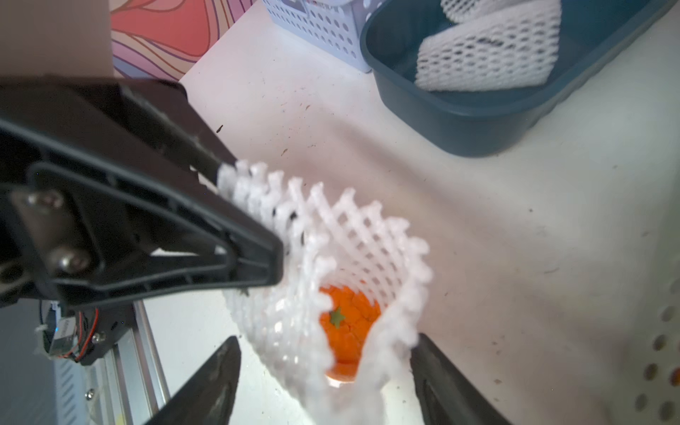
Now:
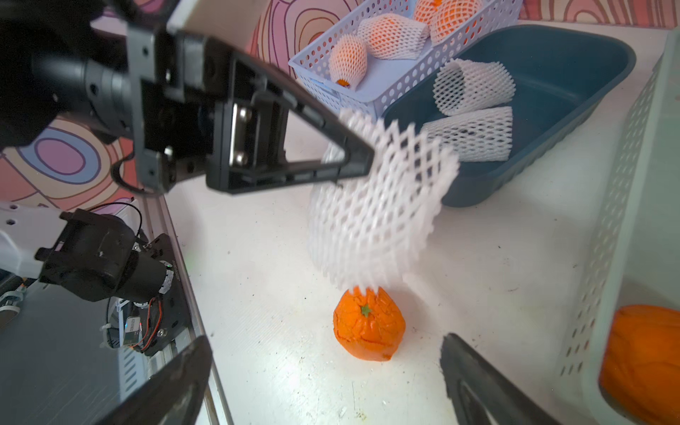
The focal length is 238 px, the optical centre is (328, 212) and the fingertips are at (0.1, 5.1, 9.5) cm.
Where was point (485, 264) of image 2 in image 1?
[511, 236]
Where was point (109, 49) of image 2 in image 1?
out of view
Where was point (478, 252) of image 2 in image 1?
[501, 219]
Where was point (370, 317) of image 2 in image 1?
[344, 327]
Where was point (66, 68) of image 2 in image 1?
out of view
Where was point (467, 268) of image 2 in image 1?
[485, 243]
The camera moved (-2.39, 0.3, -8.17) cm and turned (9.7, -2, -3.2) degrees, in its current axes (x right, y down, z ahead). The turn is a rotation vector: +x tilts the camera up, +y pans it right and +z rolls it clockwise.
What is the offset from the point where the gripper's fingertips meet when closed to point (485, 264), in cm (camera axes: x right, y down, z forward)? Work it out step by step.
Same point in image 1: (511, 236)
Lens distortion: small
With the camera's turn undone = (511, 236) rotated by (-9.7, 2, 3.2) degrees = (529, 290)
Parallax in x = 529 - 485 = 44 px
Pixels from centre = 529 - 328 = 201 px
Depth = (focal length * move right - pixels from centre * move ahead) / parallax = (238 * (-2.39) - 201 * (-8.17)) / 44 = (-568.82 - (-1642.17)) / 44 = 1073.35 / 44 = 24.4 cm
Right of the camera: about 16.3 cm
Down from the camera: about 5.0 cm
Offset = (right, down, depth) - fingertips = (16.3, 5.0, 24.4) - (0.1, 5.1, 9.5) = (16.2, -0.1, 14.9) cm
Is that point where the fingertips would close? no
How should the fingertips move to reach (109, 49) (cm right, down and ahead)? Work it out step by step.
Same point in image 1: out of view, so can't triangulate
Depth: about 13.8 cm
Right of the camera: about -12.7 cm
Down from the camera: about -8.9 cm
Offset = (right, down, depth) - fingertips = (-12.7, -8.9, 13.8) - (0.1, 5.1, 9.5) = (-12.8, -14.0, 4.3) cm
Is that point where the fingertips would close? no
